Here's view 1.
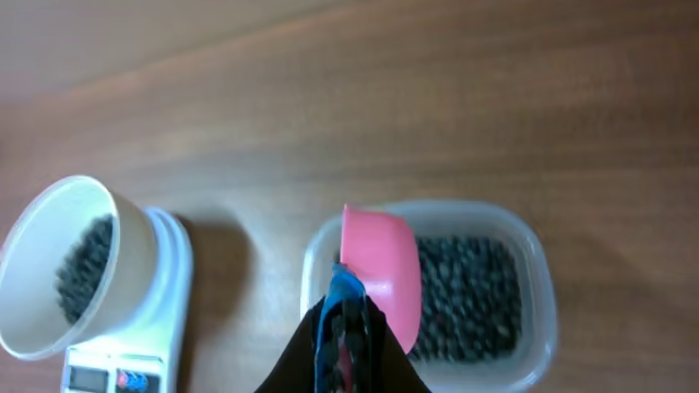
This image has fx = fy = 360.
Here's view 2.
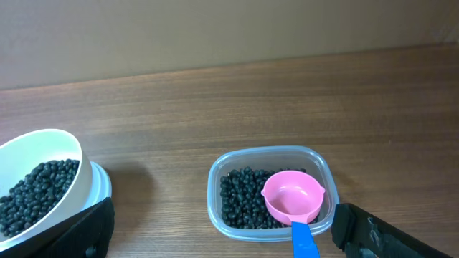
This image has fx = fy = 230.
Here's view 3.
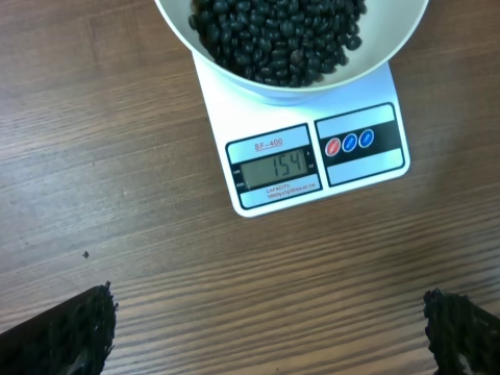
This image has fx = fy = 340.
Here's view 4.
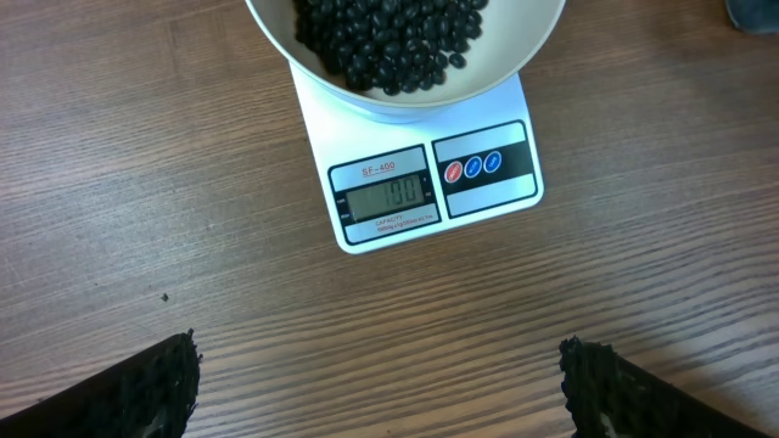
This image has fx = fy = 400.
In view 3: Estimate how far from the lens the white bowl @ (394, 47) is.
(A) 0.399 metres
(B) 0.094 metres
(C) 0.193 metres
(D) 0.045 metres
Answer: (C) 0.193 metres
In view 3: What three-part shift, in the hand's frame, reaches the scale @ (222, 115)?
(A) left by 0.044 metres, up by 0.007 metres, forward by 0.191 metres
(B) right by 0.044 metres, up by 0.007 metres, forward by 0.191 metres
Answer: (A) left by 0.044 metres, up by 0.007 metres, forward by 0.191 metres
